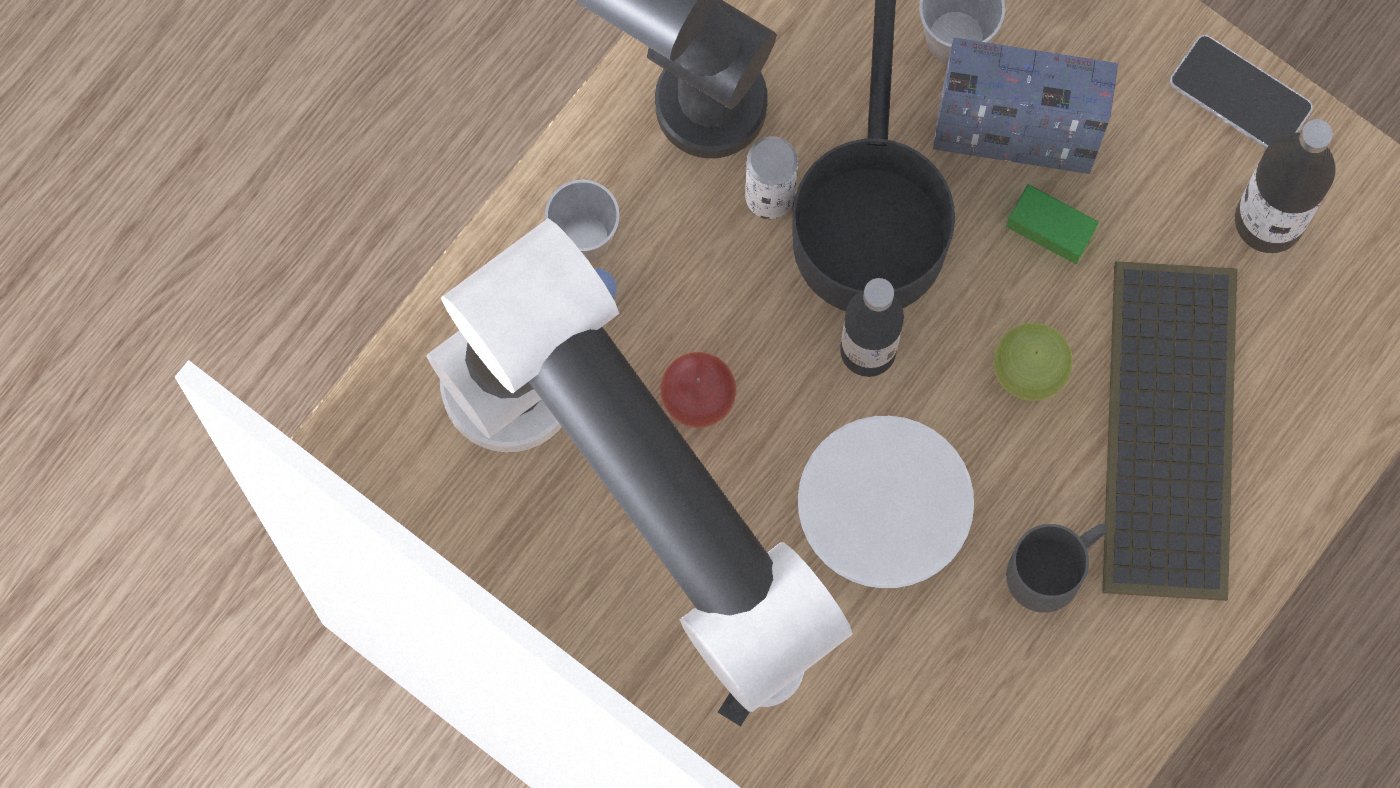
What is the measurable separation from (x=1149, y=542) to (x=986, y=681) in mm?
225

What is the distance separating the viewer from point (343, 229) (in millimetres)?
4718

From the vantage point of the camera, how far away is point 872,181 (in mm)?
3830

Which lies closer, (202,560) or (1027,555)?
(1027,555)

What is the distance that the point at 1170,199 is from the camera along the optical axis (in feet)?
12.563

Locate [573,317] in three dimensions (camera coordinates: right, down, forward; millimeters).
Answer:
(-113, -68, 3172)

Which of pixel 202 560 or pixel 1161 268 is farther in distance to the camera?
pixel 202 560

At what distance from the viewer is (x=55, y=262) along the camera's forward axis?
15.443 ft

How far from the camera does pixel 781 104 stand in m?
3.854

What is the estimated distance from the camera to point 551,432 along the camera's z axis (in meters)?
3.745

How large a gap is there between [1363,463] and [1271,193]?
0.324m

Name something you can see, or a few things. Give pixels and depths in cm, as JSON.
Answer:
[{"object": "bottle", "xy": [1286, 189], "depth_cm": 362.3}, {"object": "pot", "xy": [873, 203], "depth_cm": 382.4}]

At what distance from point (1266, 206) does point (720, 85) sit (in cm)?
57.9

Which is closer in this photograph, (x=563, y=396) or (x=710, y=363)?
(x=563, y=396)

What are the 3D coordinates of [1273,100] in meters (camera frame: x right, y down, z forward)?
(0.619, -0.317, 3.847)

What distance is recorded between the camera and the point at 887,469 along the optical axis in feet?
12.320

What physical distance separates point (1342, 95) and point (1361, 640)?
2.415 ft

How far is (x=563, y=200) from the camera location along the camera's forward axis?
3766mm
